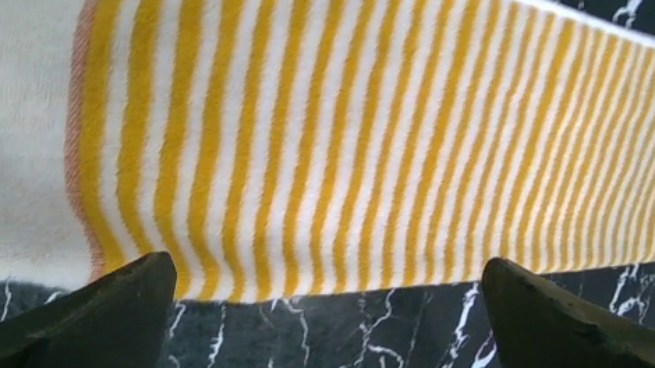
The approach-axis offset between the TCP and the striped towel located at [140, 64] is 9 centimetres.
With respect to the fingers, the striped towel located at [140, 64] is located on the left.
